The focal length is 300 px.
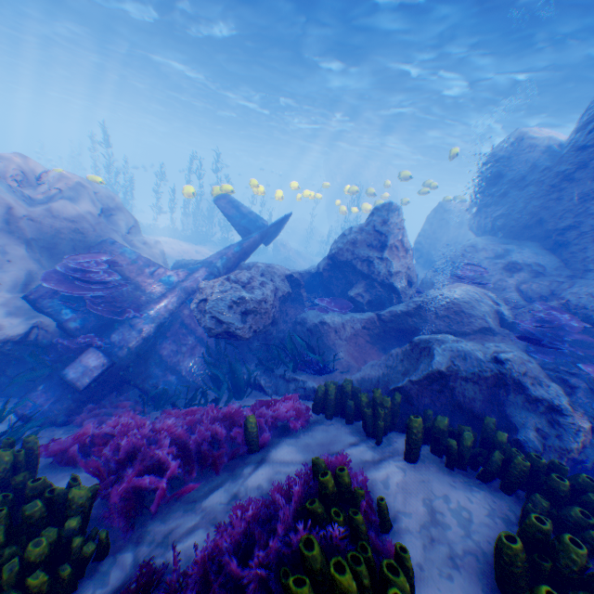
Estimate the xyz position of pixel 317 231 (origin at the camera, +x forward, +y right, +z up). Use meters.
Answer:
(40.72, 2.86, 8.97)

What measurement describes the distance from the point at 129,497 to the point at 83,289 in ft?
18.1

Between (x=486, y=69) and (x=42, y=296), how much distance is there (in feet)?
67.0

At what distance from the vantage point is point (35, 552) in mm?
2291

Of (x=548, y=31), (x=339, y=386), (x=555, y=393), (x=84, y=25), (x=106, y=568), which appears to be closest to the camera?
(x=106, y=568)

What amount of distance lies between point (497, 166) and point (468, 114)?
1301cm

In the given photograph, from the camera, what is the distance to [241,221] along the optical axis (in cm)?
1212

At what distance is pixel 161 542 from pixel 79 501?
883 millimetres

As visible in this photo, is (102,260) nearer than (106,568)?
No

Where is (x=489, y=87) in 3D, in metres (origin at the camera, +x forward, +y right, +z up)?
(16.12, 10.46, 11.36)

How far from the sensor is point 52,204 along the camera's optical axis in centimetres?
842

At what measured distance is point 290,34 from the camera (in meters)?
14.9

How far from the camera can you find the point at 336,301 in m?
8.75

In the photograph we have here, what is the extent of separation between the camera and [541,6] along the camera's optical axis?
10352 millimetres

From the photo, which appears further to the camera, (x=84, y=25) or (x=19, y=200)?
(x=84, y=25)

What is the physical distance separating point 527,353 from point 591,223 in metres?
4.38

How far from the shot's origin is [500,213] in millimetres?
10016

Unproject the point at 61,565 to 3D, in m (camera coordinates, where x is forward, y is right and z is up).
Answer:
(2.38, -1.88, -2.15)

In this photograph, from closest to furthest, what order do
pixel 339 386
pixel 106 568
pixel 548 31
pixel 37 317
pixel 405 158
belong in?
1. pixel 106 568
2. pixel 339 386
3. pixel 37 317
4. pixel 548 31
5. pixel 405 158

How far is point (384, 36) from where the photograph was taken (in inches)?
537

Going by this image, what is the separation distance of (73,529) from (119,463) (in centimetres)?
95

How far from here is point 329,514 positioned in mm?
2619

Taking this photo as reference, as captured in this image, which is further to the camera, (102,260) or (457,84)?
(457,84)
